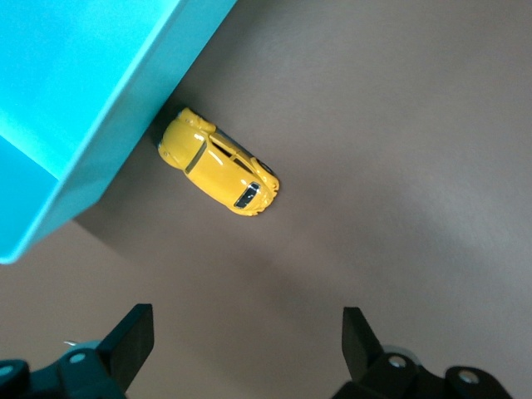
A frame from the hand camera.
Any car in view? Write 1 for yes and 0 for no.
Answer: 1
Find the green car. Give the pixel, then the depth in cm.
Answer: I can't find the green car in this picture.
